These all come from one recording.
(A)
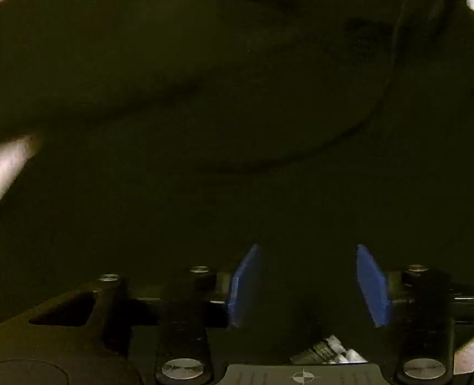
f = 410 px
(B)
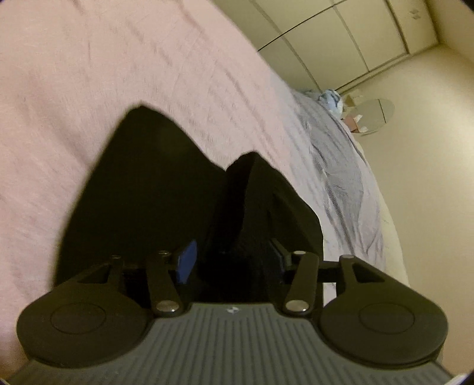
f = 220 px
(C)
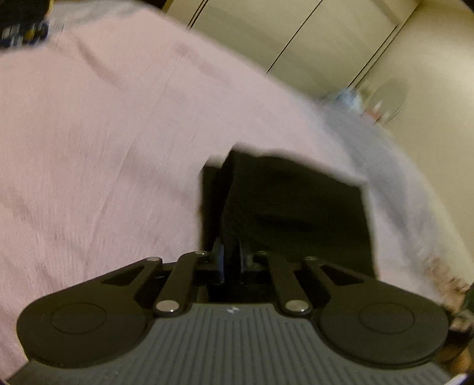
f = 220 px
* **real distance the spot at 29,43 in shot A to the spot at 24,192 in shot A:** 136 mm
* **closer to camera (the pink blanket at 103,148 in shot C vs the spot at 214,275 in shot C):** The spot at 214,275 in shot C
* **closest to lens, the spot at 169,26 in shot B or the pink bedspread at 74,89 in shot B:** The pink bedspread at 74,89 in shot B
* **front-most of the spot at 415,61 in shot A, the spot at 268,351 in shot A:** The spot at 268,351 in shot A
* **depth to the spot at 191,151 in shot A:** 252 mm
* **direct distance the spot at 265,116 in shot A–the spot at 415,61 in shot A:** 113 mm
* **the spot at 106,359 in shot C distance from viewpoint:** 34 mm
